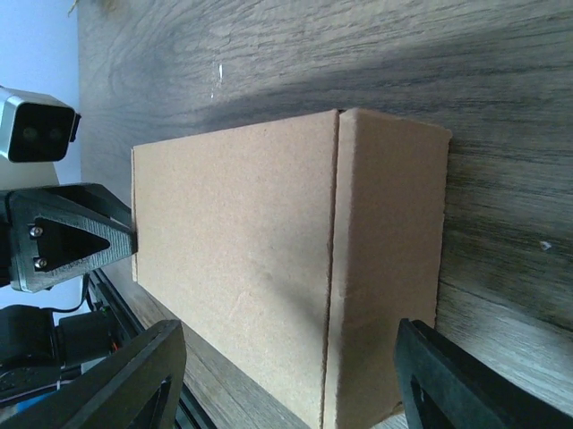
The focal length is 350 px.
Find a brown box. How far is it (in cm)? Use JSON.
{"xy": [289, 232], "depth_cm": 10.2}
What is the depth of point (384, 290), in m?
0.10
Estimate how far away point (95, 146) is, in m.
0.53
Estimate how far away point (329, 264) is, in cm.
9.1
